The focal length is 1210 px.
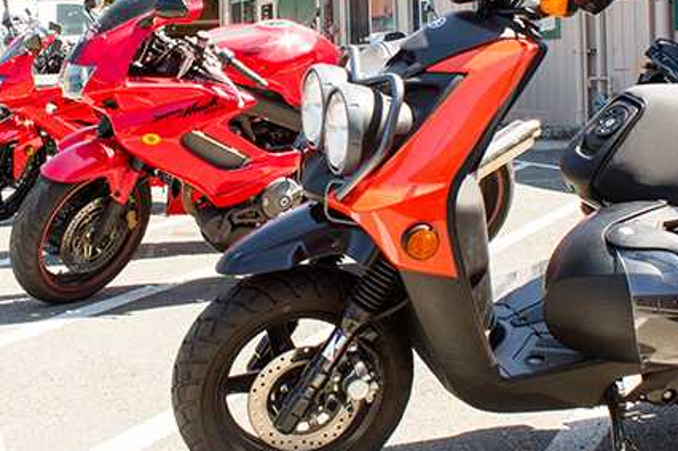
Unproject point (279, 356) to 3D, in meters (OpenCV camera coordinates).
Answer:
(-0.16, 0.35, 3.31)

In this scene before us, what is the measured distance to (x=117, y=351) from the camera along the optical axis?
204 inches

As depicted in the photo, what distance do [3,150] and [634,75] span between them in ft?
20.3

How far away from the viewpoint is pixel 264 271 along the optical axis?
3240 millimetres

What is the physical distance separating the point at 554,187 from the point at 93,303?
168 inches

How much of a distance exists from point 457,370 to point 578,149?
2.43 feet

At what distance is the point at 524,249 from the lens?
22.3 feet

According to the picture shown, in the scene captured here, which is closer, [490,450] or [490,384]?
[490,384]

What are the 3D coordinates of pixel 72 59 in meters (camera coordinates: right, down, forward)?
(-1.35, -0.84, 6.17)

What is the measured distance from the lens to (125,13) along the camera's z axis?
6.05 meters

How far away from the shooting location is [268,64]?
21.1 feet

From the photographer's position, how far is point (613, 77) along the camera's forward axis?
12.2m

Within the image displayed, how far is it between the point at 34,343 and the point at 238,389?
2269 mm

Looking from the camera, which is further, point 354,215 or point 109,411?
point 109,411

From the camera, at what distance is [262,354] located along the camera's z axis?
340 cm

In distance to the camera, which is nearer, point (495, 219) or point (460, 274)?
point (460, 274)

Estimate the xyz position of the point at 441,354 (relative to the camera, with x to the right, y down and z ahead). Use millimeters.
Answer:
(268, 338, 3174)

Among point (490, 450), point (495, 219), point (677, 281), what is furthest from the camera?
point (495, 219)

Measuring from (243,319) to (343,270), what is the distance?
1.03ft

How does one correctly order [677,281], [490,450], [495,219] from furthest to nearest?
[495,219], [490,450], [677,281]

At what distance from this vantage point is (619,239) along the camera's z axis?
3.12 m

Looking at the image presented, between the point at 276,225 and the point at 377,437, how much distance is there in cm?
65

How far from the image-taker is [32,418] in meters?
4.31
